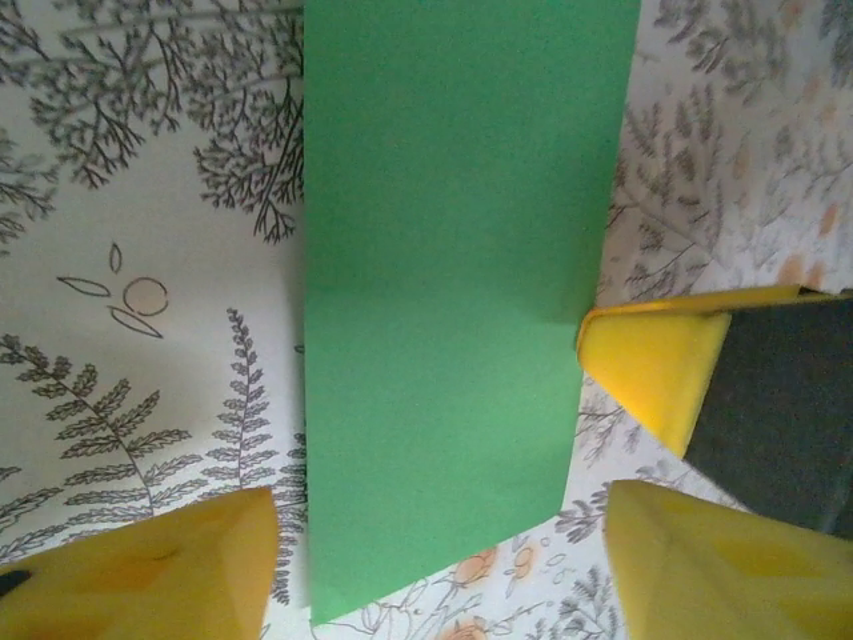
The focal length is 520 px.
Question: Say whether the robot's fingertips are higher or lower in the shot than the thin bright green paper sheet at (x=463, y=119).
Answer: lower

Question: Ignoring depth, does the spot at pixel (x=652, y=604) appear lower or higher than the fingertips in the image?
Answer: lower

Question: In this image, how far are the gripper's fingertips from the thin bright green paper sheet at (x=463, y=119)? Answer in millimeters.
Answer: 90

